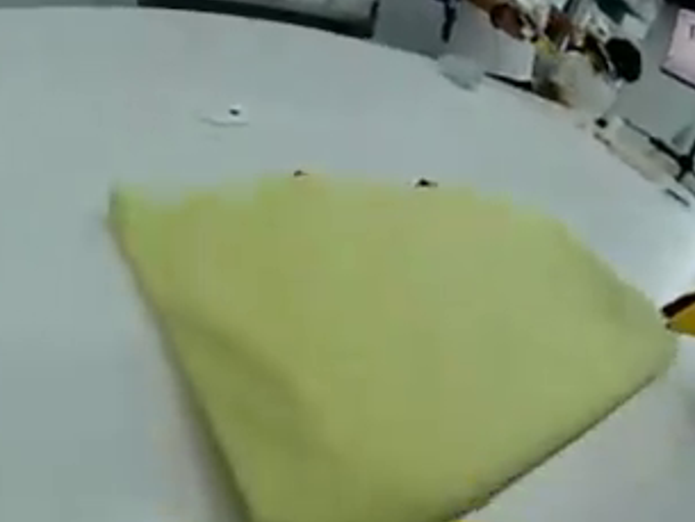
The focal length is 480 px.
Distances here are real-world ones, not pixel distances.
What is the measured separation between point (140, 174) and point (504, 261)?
0.799ft

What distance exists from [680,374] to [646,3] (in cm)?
523.9

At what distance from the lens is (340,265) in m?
0.246

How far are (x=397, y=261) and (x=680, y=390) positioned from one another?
0.794 ft

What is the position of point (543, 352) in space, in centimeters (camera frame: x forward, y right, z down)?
(25.2, 11.1, 4.8)

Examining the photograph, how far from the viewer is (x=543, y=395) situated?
0.730 feet

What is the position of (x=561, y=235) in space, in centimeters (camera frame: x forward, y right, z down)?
(40.2, 19.1, -2.6)

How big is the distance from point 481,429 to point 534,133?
0.781 metres

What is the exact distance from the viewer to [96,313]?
0.576ft

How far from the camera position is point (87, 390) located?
0.146 m

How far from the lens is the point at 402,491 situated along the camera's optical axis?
149mm

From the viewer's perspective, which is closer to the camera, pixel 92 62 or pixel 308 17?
pixel 92 62

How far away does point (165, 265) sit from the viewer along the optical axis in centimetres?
20.2

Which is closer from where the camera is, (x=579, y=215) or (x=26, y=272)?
(x=26, y=272)

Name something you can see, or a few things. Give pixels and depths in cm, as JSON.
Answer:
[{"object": "garment", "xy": [388, 331], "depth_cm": 21.6}]

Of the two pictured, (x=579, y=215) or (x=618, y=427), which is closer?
(x=618, y=427)

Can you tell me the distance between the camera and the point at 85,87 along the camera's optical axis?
36.5 cm

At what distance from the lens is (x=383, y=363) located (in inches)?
7.77
